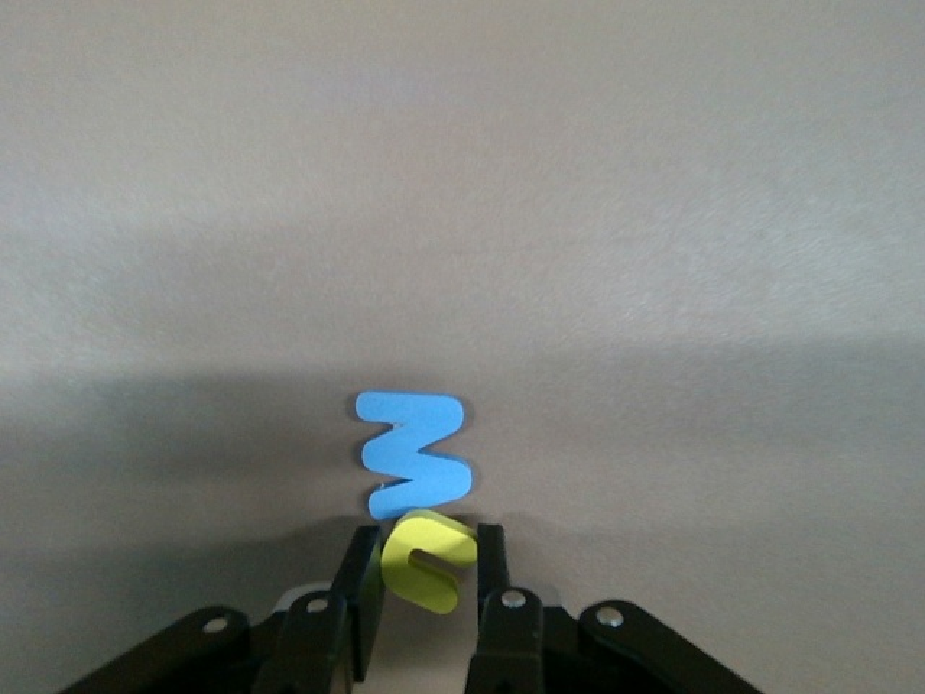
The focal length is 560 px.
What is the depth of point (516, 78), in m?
0.171
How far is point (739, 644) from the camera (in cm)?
17.1
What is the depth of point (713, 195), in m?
0.170
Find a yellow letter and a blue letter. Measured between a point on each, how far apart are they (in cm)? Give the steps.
Yellow letter: at (401, 554), depth ≈ 16.0 cm
Blue letter: at (415, 454), depth ≈ 16.9 cm
Gap in the image plane ≈ 2.7 cm
Depth gap = 16.9 − 16.0 = 0.9 cm
Total distance = √(gap in the image plane² + depth gap²) = √(2.7² + 0.9²) = 2.8 cm
